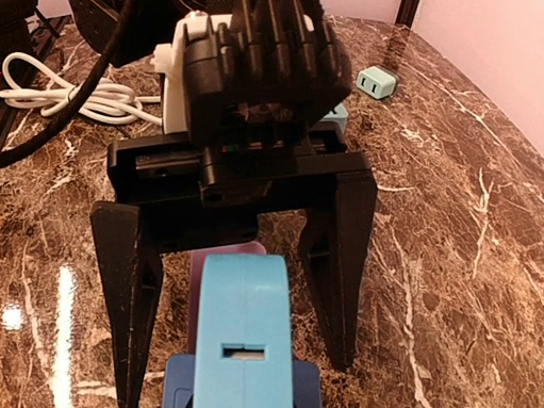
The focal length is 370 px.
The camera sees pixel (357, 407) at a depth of 0.201 meters.
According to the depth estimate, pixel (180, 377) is 0.118 meters from the camera.
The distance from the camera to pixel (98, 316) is 0.216 meters.
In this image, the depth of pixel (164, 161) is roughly 0.137 meters.
